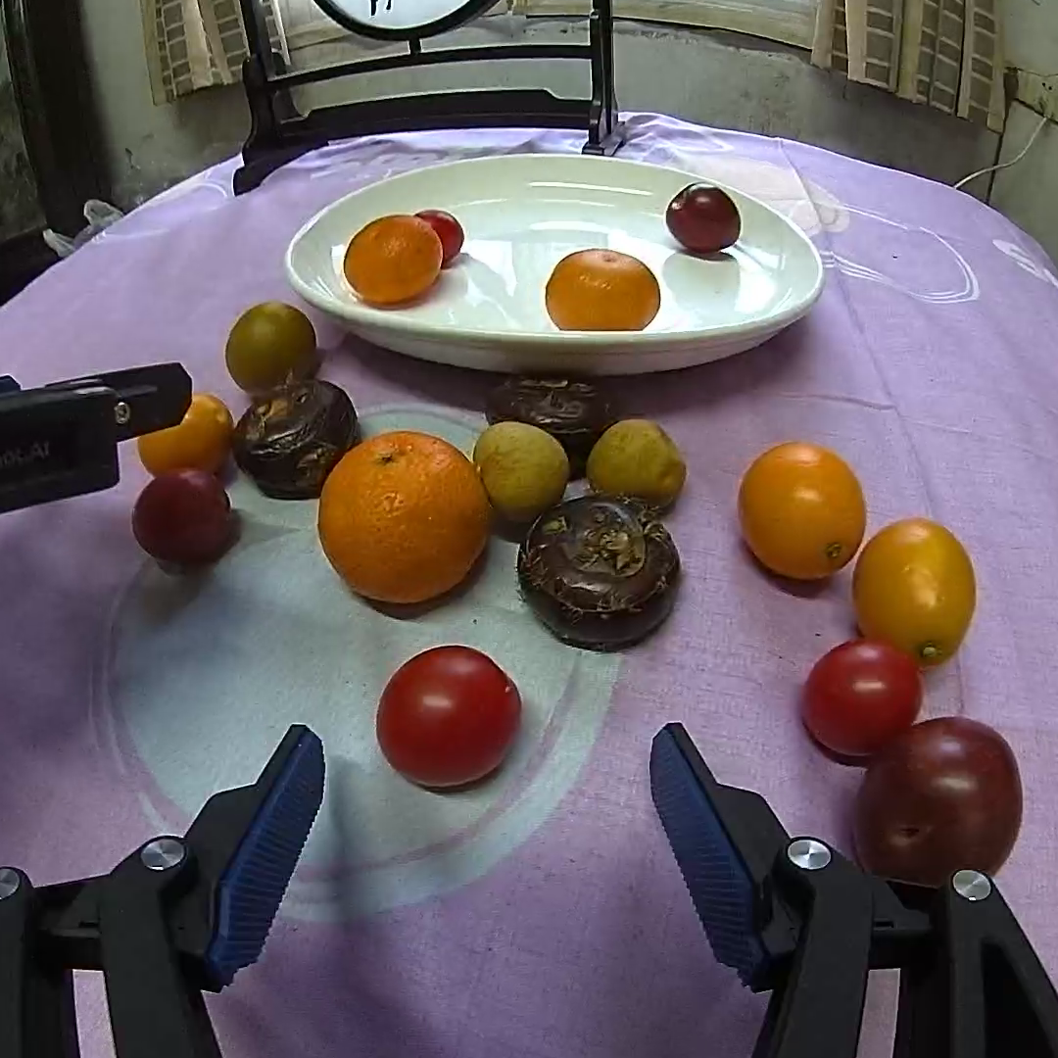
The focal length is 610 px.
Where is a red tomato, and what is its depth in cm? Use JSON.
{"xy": [450, 710], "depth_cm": 11.7}
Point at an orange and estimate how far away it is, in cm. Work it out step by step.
Location: (401, 511)
Edges: (326, 556), (479, 479)
Size in the image = sqrt((479 - 326)^2 + (556 - 479)^2) = 171 px
Real size ≈ 4.3 cm
Distance from the camera = focal length * real size / size in the image = 610 * 4.3 / 171 = 15.3 cm
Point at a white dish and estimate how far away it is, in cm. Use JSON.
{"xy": [526, 211], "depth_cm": 31.5}
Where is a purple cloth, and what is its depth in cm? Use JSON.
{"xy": [526, 1011], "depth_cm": 9.9}
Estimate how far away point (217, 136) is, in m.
1.027
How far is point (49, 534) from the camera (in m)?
0.196
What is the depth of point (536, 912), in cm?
11.2
